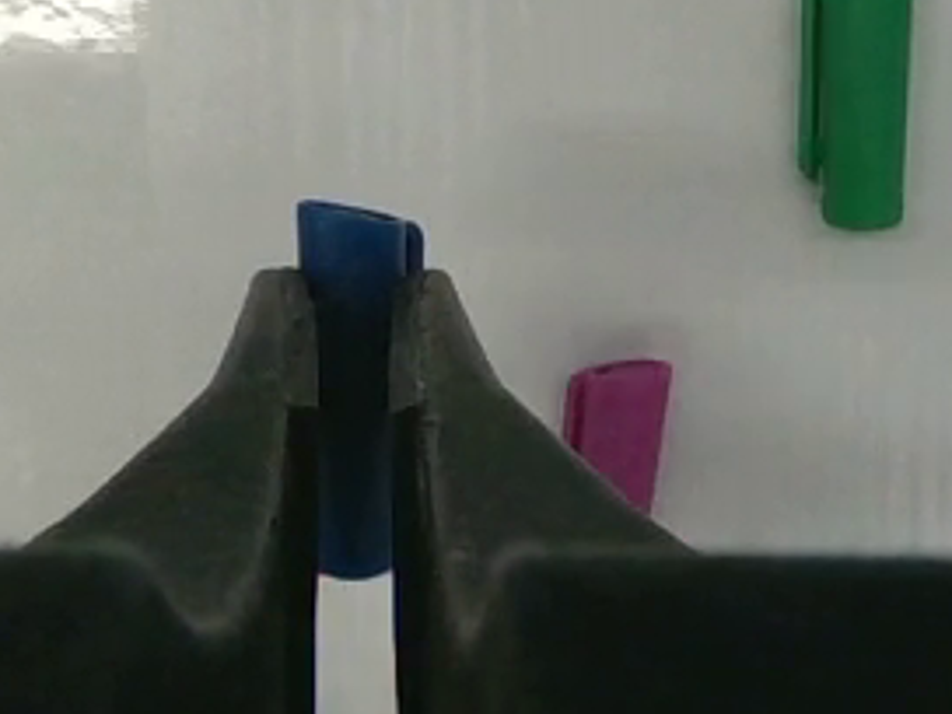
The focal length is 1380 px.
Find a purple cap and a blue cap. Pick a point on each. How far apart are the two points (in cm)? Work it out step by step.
Purple cap: pixel (617, 425), depth: about 19.4 cm
Blue cap: pixel (355, 250), depth: about 14.2 cm
Offset across the image: about 4.6 cm
Depth offset = 19.4 - 14.2 = 5.2 cm
Distance = sqrt(offset across the image^2 + depth offset^2) = sqrt(4.6^2 + 5.2^2) = 6.9 cm
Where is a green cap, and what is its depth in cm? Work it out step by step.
Pixel: (859, 75)
Edge pixels: (801, 75), (909, 77)
Size in pixels = sqrt((909 - 801)^2 + (77 - 75)^2) = 108 px
Real size: about 1.4 cm
Distance from the camera = focal length * real size / size in pixels = 1380 * 1.4 / 108 = 17.9 cm
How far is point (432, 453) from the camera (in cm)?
9.3
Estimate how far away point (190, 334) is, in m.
0.207
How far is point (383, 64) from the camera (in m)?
0.198
